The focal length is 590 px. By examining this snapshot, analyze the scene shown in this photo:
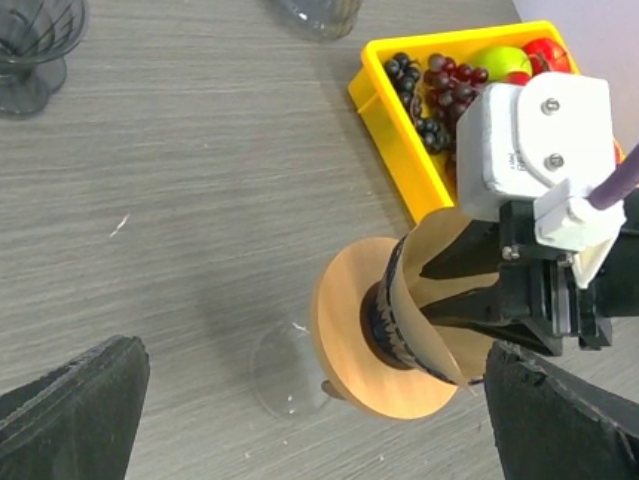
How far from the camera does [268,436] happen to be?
1.487ft

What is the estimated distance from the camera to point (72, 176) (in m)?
0.451

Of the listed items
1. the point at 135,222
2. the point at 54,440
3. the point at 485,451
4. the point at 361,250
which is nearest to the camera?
the point at 54,440

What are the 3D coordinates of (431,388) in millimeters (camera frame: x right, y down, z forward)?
(71, 95, 366)

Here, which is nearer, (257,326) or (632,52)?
(257,326)

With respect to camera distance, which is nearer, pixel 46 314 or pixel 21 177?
pixel 46 314

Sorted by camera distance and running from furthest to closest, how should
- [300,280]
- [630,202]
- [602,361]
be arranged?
[602,361] > [300,280] > [630,202]

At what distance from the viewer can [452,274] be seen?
31.0cm

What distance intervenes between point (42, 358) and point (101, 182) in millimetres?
145

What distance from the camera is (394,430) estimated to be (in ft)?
1.691

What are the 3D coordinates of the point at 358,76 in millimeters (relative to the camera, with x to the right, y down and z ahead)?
(41, -170, 619)

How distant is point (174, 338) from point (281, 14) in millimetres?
374

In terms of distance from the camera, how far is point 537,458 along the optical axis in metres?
0.111

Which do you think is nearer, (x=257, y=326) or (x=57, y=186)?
(x=57, y=186)

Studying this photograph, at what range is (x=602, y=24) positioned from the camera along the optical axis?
84.1 centimetres

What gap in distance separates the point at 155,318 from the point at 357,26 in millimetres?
430

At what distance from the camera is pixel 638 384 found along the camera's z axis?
730 mm

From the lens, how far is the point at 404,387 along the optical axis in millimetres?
356

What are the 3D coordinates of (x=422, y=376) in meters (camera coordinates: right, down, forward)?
(0.066, 0.087, 0.366)

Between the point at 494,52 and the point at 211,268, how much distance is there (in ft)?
1.491

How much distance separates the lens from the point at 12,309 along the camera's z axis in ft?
1.296

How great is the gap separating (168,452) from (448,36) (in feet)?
1.735

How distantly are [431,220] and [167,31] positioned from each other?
1.172ft
